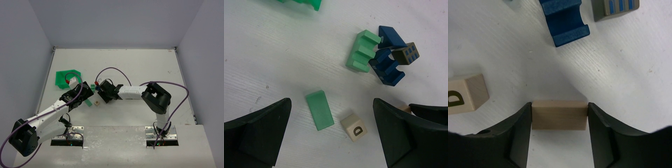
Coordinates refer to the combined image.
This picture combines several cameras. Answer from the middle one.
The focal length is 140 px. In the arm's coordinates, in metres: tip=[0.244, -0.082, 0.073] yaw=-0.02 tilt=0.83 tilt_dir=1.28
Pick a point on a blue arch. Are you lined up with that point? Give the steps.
Blue arch: at (386, 66)
Where the gripper would land if lowered straight down: (320, 98)
Gap right in the image ≈ 0.110 m
Gap up in the image ≈ 0.051 m
Image right, in the arm's axes = (cos(yaw), sin(yaw)) = (cos(-0.02), sin(-0.02)) = (1.000, -0.020)
Image up, in the arm's axes = (-sin(yaw), cos(yaw)) = (0.020, 1.000)
Move = gap right × image right + gap up × image up = 0.110 × (1.000, -0.020) + 0.051 × (0.020, 1.000) = (0.111, 0.049) m
New position = tip + move = (0.244, -0.082) + (0.111, 0.049) = (0.355, -0.033) m
Distance to move = √(0.111² + 0.049²) = 0.121 m
Lined up (within 0.02 m)? 0.121 ≥ 0.02, so no
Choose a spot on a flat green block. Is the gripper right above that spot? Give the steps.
Flat green block: at (319, 109)
Where the gripper would land if lowered straight down: (320, 98)
Gap right in the image ≈ -0.001 m
Gap up in the image ≈ -0.018 m
Image right, in the arm's axes = (cos(yaw), sin(yaw)) = (cos(-0.02), sin(-0.02)) = (1.000, -0.020)
Image up, in the arm's axes = (-sin(yaw), cos(yaw)) = (0.020, 1.000)
Move = gap right × image right + gap up × image up = -0.001 × (1.000, -0.020) + (-0.018) × (0.020, 1.000) = (-0.001, -0.018) m
New position = tip + move = (0.244, -0.082) + (-0.001, -0.018) = (0.243, -0.100) m
Distance to move = √((-0.001)² + (-0.018)²) = 0.018 m
Lined up (within 0.02 m)? 0.018 < 0.02, so yes
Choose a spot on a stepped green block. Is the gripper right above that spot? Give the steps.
Stepped green block: at (363, 51)
Where the gripper would land if lowered straight down: (320, 98)
Gap right in the image ≈ 0.063 m
Gap up in the image ≈ 0.073 m
Image right, in the arm's axes = (cos(yaw), sin(yaw)) = (cos(-0.02), sin(-0.02)) = (1.000, -0.020)
Image up, in the arm's axes = (-sin(yaw), cos(yaw)) = (0.020, 1.000)
Move = gap right × image right + gap up × image up = 0.063 × (1.000, -0.020) + 0.073 × (0.020, 1.000) = (0.064, 0.072) m
New position = tip + move = (0.244, -0.082) + (0.064, 0.072) = (0.308, -0.010) m
Distance to move = √(0.064² + 0.072²) = 0.096 m
Lined up (within 0.02 m)? 0.096 ≥ 0.02, so no
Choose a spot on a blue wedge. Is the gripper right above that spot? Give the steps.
Blue wedge: at (392, 37)
Where the gripper would land if lowered straight down: (320, 98)
Gap right in the image ≈ 0.115 m
Gap up in the image ≈ 0.100 m
Image right, in the arm's axes = (cos(yaw), sin(yaw)) = (cos(-0.02), sin(-0.02)) = (1.000, -0.020)
Image up, in the arm's axes = (-sin(yaw), cos(yaw)) = (0.020, 1.000)
Move = gap right × image right + gap up × image up = 0.115 × (1.000, -0.020) + 0.100 × (0.020, 1.000) = (0.117, 0.098) m
New position = tip + move = (0.244, -0.082) + (0.117, 0.098) = (0.361, 0.016) m
Distance to move = √(0.117² + 0.098²) = 0.153 m
Lined up (within 0.02 m)? 0.153 ≥ 0.02, so no
